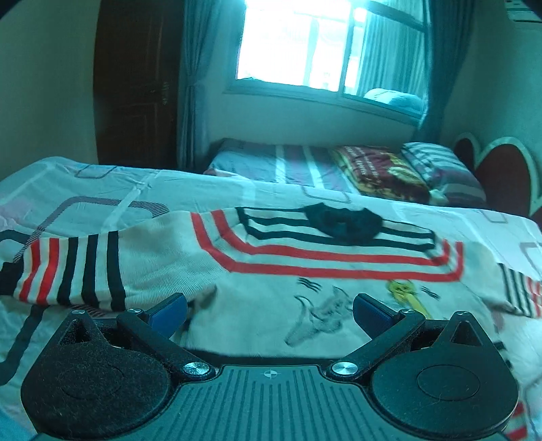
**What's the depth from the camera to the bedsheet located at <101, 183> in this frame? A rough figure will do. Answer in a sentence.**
The photo places the bedsheet located at <101, 183> at a depth of 19 in.

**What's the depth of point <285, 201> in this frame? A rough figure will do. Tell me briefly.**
The photo places point <285, 201> at a depth of 19 in.

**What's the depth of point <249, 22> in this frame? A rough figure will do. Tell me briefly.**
The photo places point <249, 22> at a depth of 54 in.

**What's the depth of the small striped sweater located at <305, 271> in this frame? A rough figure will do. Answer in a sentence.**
The photo places the small striped sweater located at <305, 271> at a depth of 13 in.

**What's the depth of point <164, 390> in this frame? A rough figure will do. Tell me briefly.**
The photo places point <164, 390> at a depth of 2 in.

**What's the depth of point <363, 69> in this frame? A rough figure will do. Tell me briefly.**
The photo places point <363, 69> at a depth of 88 in.

